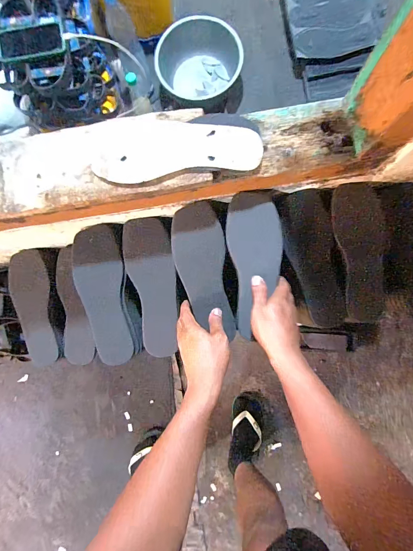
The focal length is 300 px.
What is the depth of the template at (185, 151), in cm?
45.4
